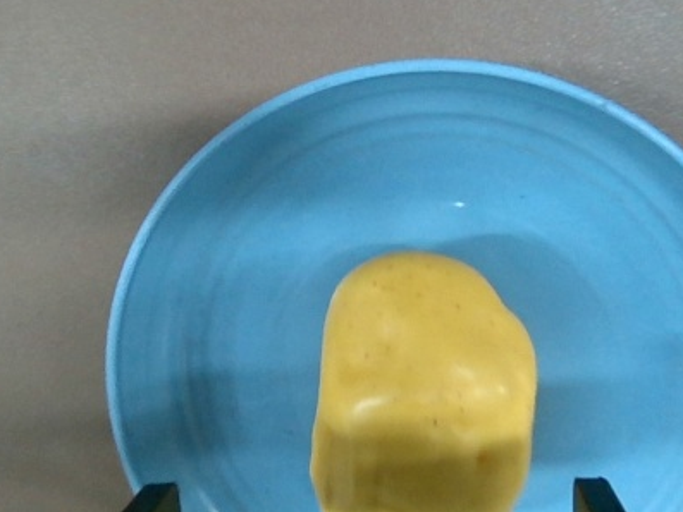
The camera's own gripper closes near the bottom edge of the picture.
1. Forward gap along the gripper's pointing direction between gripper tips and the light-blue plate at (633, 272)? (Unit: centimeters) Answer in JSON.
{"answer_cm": 2.7}
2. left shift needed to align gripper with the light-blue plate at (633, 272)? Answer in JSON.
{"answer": false}
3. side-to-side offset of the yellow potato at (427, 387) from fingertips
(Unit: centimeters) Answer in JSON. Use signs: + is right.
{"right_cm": 1.2}
